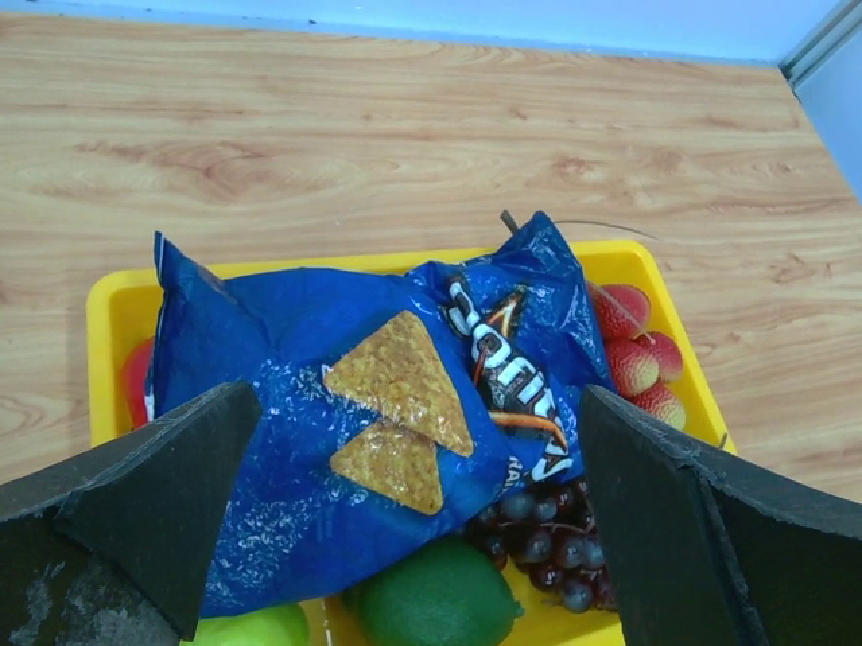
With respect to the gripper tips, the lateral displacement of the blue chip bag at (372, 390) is two centimetres to the left.
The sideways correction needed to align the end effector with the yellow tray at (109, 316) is sixteen centimetres to the left.
